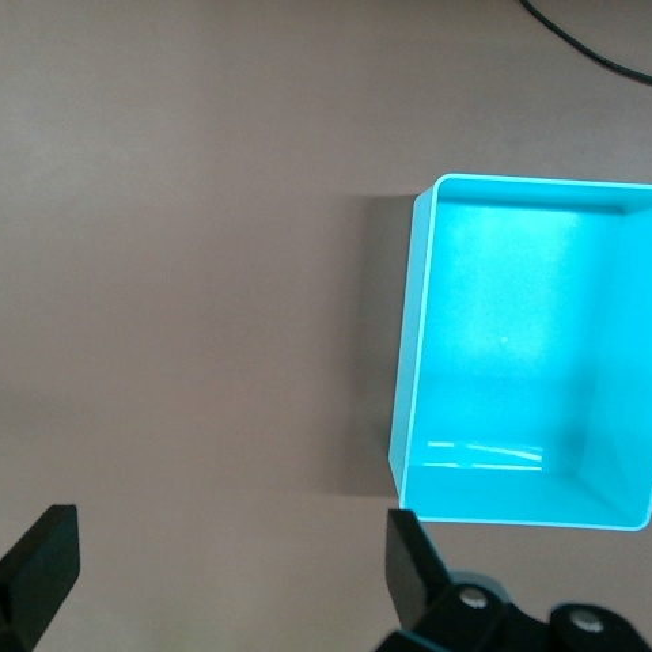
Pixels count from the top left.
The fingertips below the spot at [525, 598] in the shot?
no
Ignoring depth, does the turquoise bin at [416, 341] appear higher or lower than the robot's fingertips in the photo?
higher
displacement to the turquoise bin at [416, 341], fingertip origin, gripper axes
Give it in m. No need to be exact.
0.14 right, 0.01 up, 0.32 forward
